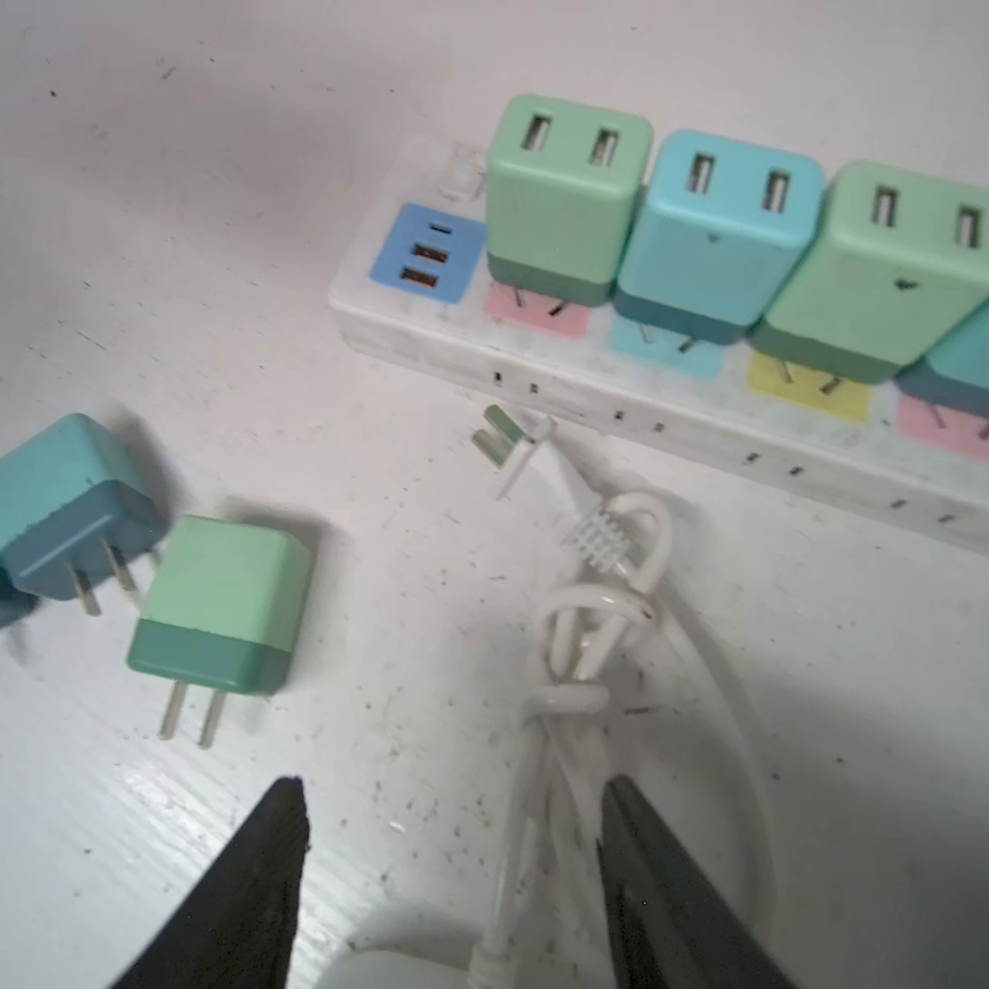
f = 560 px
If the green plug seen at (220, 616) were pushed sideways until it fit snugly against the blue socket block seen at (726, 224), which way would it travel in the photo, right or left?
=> Right
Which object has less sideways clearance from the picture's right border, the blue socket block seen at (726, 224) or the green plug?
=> The blue socket block
